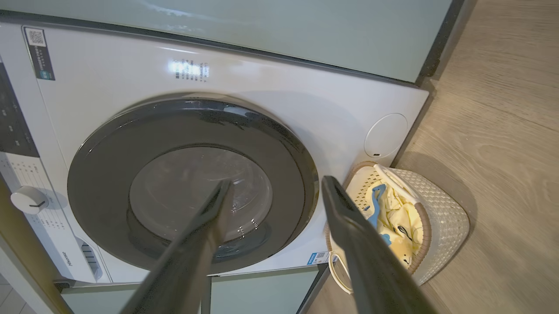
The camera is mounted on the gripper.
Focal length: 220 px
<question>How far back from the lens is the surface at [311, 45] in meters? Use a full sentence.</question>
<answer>The estimated depth of the surface at [311, 45] from the camera is 0.345 m.</answer>
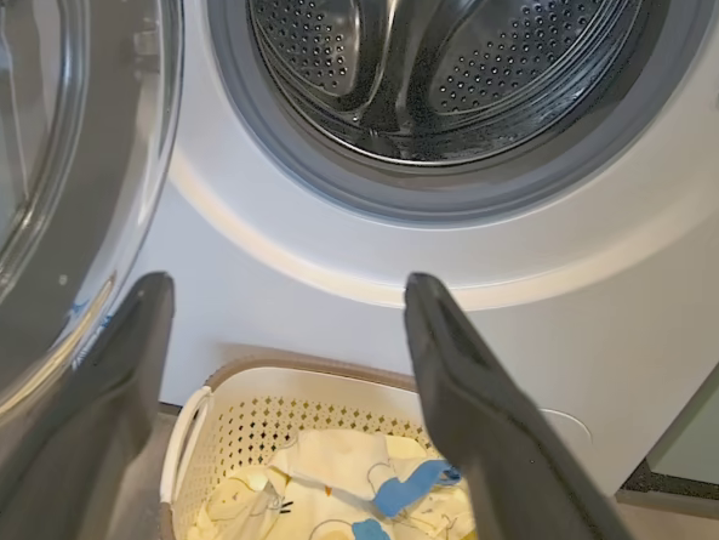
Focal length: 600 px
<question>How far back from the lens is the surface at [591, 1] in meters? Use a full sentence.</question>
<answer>The estimated depth of the surface at [591, 1] from the camera is 0.385 m.</answer>
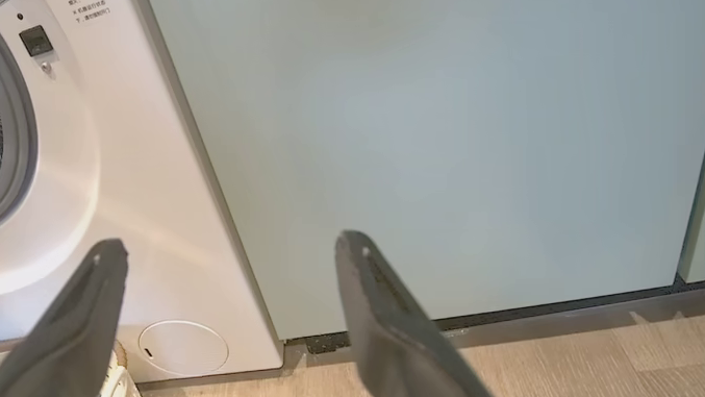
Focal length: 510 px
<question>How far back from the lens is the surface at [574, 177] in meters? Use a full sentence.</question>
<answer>The estimated depth of the surface at [574, 177] from the camera is 0.501 m.</answer>
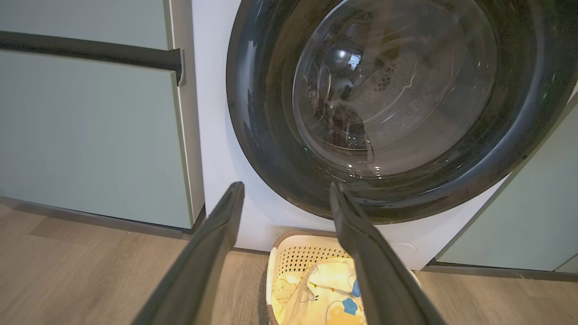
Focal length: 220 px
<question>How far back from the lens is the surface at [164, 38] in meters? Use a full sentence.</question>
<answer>The estimated depth of the surface at [164, 38] from the camera is 0.305 m.</answer>
